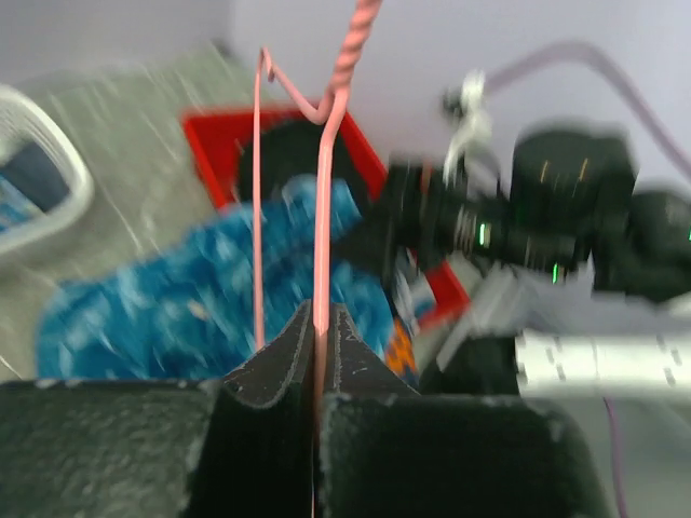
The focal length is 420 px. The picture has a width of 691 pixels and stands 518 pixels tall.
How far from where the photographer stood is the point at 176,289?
51.1 centimetres

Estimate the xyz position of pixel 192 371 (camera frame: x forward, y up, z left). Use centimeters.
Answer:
(47.6, -12.5, 17.1)

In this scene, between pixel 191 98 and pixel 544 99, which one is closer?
pixel 544 99

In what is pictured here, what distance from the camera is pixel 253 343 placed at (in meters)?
0.469

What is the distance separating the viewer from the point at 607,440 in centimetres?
68.2

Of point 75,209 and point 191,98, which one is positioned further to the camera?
point 191,98

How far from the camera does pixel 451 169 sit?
1.139ft

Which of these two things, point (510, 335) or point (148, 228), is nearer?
point (510, 335)

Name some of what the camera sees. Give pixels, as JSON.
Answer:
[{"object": "pink hanger", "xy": [324, 162]}]

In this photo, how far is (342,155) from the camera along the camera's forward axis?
28.60 inches

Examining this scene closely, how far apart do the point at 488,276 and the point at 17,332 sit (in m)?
0.707

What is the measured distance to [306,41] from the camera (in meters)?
0.773

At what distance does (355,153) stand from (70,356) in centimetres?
51.7

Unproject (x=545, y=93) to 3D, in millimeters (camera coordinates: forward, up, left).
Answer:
(590, 237, -284)

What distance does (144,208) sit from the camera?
1.998ft

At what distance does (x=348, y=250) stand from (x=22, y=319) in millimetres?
400

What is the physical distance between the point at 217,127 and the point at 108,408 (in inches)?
27.29

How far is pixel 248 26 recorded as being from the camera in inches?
32.72
